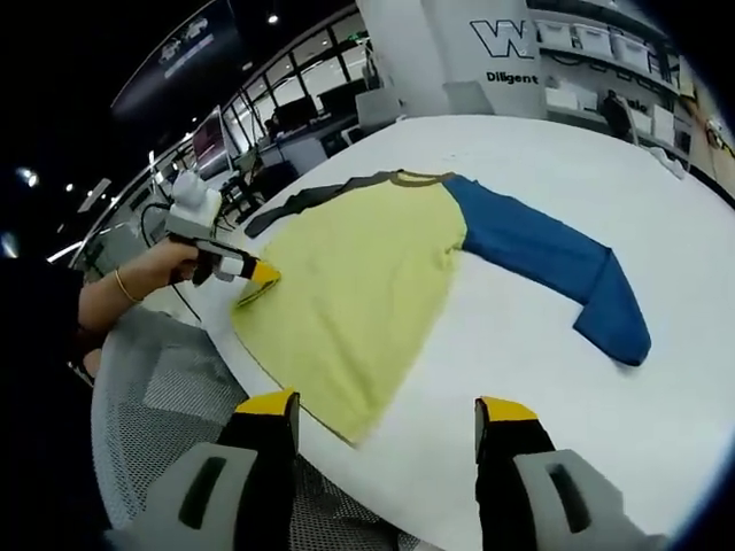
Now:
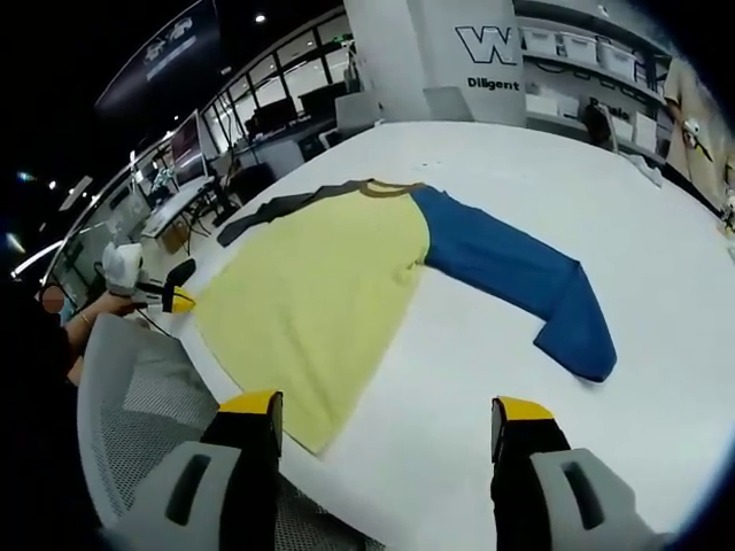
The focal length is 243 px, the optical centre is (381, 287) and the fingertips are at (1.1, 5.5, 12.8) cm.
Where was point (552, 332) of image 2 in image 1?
[589, 316]
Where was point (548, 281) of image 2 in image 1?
[583, 267]
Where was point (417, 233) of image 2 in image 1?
[452, 220]
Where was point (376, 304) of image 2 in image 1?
[415, 289]
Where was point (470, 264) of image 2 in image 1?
[507, 250]
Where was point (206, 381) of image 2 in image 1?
[234, 373]
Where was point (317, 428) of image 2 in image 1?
[355, 418]
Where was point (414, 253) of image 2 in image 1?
[451, 238]
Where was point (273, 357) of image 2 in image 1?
[308, 345]
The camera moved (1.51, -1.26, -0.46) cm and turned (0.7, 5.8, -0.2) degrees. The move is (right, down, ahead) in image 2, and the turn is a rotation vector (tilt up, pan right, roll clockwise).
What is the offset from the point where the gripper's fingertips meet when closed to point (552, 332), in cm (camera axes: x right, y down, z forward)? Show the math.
In image 1: (589, 316)
Lens distortion: large, but it mostly cancels out here
Corrected for the turn = (589, 316) rotated by (-0.7, -5.8, 0.2) degrees = (550, 317)
Parallax in y = 317 − 332 = -15 px
Pixels from centre = 317 − 287 = 30 px
Depth = (focal length × move down − pixels from centre × move ahead) / parallax = (243 × (-1.26) − 30 × (-0.46)) / (-15) = (-306.18 − (-13.8)) / (-15) = -292.38 / (-15) = 19.5 cm
Right of the camera ≈ 16.9 cm
Down from the camera ≈ 4.4 cm
Offset = (right, down, depth) − fingertips = (16.9, 4.4, 19.5) − (1.1, 5.5, 12.8) = (15.8, -1.1, 6.7) cm
Is that point where the fingertips would close? no
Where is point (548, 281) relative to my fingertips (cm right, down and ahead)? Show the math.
In image 1: (583, 267)
Lens distortion: too large to triangulate
Depth by eye ≈ 23.0 cm
Right of the camera ≈ 19.0 cm
Down from the camera ≈ -0.7 cm
Offset = (right, down, depth) − fingertips = (19.0, -0.7, 23.0) − (1.1, 5.5, 12.8) = (17.9, -6.2, 10.2) cm
Is that point where the fingertips would close? no
